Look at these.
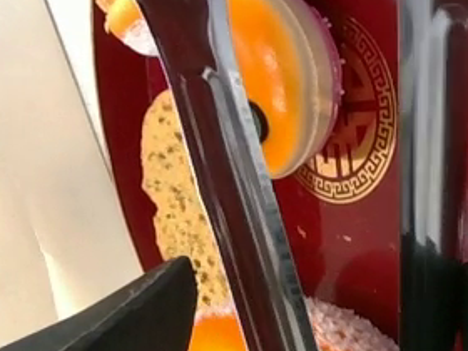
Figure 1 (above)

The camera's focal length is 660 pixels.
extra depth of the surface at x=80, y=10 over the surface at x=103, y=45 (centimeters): 7.5
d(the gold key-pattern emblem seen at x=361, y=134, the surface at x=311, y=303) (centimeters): 6.1
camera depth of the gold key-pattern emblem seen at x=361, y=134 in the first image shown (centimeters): 22.5
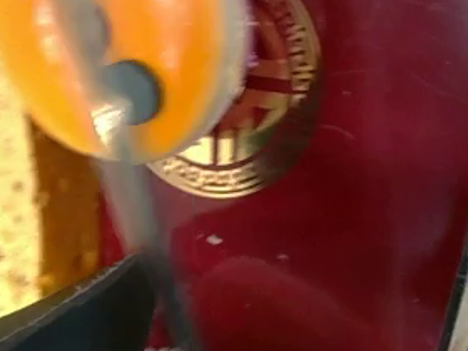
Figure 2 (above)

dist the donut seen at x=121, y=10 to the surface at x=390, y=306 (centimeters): 10.1
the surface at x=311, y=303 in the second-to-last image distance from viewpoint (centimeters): 22.7
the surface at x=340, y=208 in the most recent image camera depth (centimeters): 17.7
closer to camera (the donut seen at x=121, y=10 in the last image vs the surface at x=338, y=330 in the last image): donut seen at x=121, y=10 in the last image
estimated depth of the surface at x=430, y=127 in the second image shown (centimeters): 15.9
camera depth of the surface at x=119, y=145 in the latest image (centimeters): 16.8
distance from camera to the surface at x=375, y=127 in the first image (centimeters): 21.9
